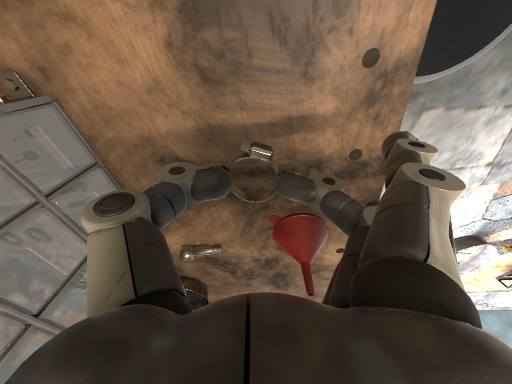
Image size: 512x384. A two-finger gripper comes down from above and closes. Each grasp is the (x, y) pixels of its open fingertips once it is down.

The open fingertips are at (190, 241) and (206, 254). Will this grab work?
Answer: Yes

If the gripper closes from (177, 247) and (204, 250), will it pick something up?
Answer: No

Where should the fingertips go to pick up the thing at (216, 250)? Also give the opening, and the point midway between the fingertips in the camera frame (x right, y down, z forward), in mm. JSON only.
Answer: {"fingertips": [[196, 238], [207, 256]], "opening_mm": 66, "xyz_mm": [-124, 129, 429]}

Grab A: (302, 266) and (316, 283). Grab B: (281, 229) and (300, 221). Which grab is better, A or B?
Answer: A

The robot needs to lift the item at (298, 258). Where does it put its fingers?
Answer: [[293, 275], [320, 270]]

